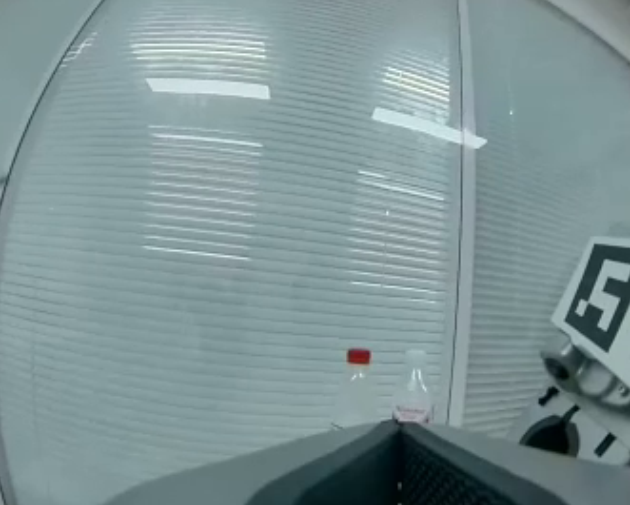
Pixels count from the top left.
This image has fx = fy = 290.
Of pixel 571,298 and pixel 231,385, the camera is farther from pixel 231,385.
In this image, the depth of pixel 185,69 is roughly 66.4 cm.
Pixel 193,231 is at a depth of 59.6 cm.
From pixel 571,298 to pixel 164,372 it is 65.8 cm.
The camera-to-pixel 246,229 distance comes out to 59.8 cm.
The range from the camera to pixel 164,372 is 54.7 cm.
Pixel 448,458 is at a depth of 6.7 cm.
